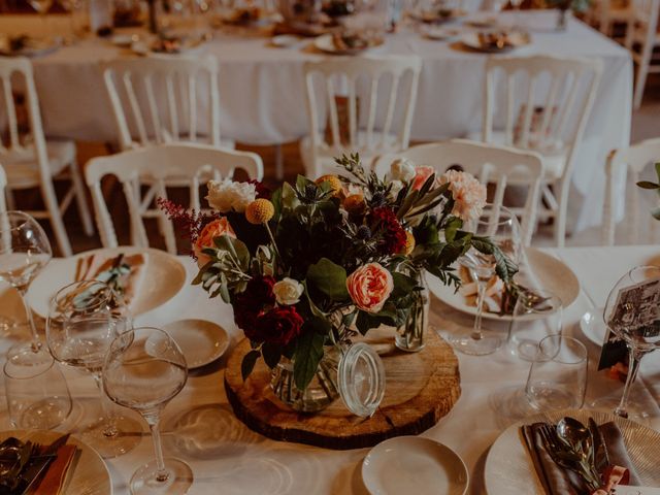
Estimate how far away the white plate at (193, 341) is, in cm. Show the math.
Edge pixels: (181, 319), (208, 365)
Actual size: about 9.6 cm
Apparent size = sqrt((208 - 181)^2 + (365 - 319)^2) = 53 px
Focal length: about 670 px
Distance from the camera = focal length * actual size / apparent size = 670 * 9.6 / 53 = 121.4 cm
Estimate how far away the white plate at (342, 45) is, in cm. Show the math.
Edge pixels: (310, 43), (381, 43)
Actual size: about 31.1 cm
Apparent size = 381 - 310 = 71 px
Distance from the camera = focal length * actual size / apparent size = 670 * 31.1 / 71 = 293.5 cm
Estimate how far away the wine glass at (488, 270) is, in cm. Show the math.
Edge pixels: (499, 206), (478, 355)
Actual size: about 27.0 cm
Apparent size = sqrt((499 - 478)^2 + (355 - 206)^2) = 150 px
Distance from the camera = focal length * actual size / apparent size = 670 * 27.0 / 150 = 120.6 cm
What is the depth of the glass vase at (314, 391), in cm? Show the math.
Edge pixels: (270, 379), (336, 378)
Actual size: about 10.2 cm
Apparent size = sqrt((336 - 270)^2 + (379 - 378)^2) = 66 px
Distance from the camera = focal length * actual size / apparent size = 670 * 10.2 / 66 = 103.5 cm
